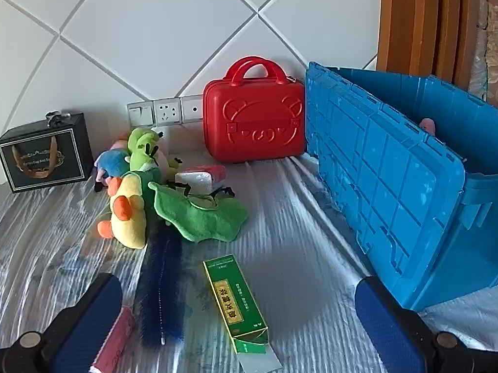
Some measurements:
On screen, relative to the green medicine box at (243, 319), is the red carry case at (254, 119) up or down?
Up.
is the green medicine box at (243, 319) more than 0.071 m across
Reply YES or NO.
NO.
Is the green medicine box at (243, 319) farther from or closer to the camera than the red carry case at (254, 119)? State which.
Closer.
